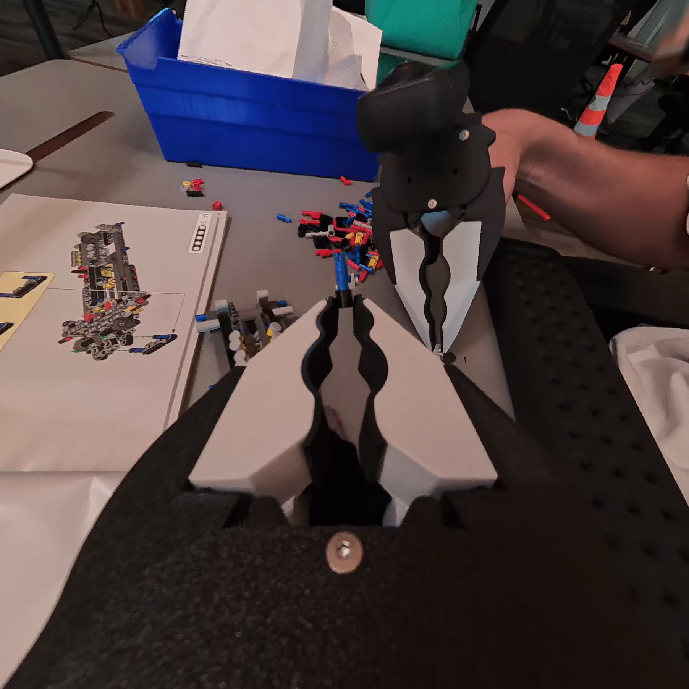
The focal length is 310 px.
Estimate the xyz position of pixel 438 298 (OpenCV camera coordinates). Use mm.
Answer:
(93, -47, 301)

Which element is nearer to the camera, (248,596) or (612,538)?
(248,596)

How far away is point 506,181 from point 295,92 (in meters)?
0.24

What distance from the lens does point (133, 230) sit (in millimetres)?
291

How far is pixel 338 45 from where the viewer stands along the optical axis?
1.170ft

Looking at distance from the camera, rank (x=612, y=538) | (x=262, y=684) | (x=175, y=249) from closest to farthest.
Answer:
(x=262, y=684), (x=612, y=538), (x=175, y=249)

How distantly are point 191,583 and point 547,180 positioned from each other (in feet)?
1.21

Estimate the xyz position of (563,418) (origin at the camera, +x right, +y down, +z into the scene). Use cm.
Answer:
(15.8, 5.2, 22.0)

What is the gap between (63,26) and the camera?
8.318 feet

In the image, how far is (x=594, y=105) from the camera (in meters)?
1.51

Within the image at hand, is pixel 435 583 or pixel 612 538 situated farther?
pixel 612 538

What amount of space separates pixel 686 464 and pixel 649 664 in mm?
291

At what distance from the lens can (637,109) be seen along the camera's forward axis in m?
3.85

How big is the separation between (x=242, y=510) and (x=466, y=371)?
231 mm

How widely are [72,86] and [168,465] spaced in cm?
66.5

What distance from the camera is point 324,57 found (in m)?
0.30

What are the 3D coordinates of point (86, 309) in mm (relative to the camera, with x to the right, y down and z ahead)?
(-194, -27, 234)

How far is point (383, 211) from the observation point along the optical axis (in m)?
0.23

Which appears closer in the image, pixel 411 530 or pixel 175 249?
pixel 411 530

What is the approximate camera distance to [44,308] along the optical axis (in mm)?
229

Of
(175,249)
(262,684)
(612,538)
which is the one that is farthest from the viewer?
(175,249)

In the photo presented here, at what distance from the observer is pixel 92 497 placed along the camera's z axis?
159 millimetres

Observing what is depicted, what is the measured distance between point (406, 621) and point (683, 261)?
454 mm
